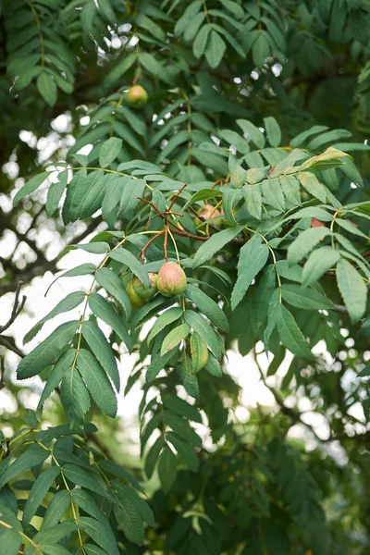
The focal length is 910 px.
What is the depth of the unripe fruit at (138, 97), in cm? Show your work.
Edge pixels: (137, 84), (137, 106)
True span ≈ 2.3 cm
Apparent span = 106 - 84 = 22 px
Distance = focal length × true span / apparent span = 910 × 2.3 / 22 = 95.1 cm
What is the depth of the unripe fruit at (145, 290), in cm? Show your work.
Edge pixels: (148, 273), (148, 300)
True span ≈ 2.0 cm
Apparent span = 300 - 273 = 27 px
Distance = focal length × true span / apparent span = 910 × 2.0 / 27 = 67.4 cm
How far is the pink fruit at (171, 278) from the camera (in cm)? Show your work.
Edge pixels: (171, 261), (171, 296)
True span ≈ 2.5 cm
Apparent span = 296 - 261 = 35 px
Distance = focal length × true span / apparent span = 910 × 2.5 / 35 = 65.0 cm
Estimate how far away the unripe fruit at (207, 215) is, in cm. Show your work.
Edge pixels: (197, 213), (223, 213)
True span ≈ 2.2 cm
Apparent span = 223 - 197 = 26 px
Distance = focal length × true span / apparent span = 910 × 2.2 / 26 = 77.0 cm
